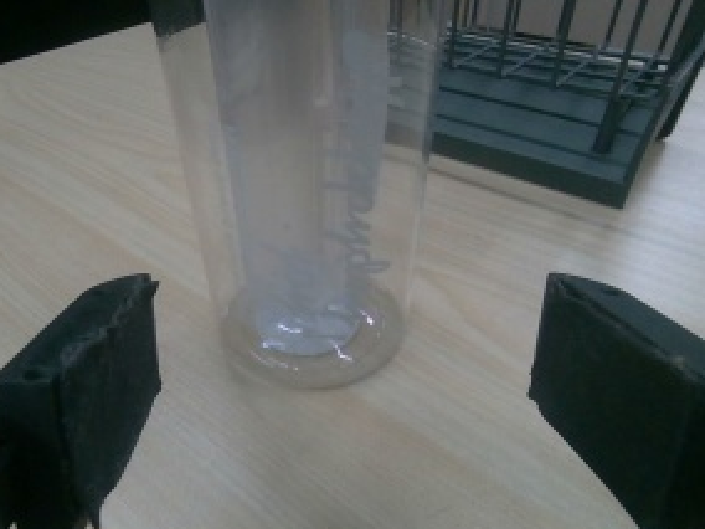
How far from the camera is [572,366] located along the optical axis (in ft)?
0.30

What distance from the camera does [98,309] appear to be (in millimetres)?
79

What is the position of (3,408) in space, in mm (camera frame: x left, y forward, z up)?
(41, 59, -17)

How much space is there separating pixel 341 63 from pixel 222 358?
0.11 m

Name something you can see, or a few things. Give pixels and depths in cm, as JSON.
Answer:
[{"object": "cup", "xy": [311, 172], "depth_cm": 13.8}]

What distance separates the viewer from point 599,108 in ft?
0.98

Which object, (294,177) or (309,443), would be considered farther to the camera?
(309,443)

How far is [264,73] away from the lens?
0.12 meters

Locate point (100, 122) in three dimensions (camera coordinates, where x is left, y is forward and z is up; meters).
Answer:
(0.171, 0.350, 0.096)

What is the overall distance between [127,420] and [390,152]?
0.10m

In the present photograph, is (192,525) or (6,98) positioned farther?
(6,98)

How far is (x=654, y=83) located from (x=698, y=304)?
0.13m

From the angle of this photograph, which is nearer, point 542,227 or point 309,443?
point 309,443

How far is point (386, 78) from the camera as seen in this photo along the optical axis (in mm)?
130

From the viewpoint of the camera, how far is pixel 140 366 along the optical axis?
85 millimetres

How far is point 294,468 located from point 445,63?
0.906ft

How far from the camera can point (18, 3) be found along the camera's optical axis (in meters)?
0.57

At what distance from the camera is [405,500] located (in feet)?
0.50
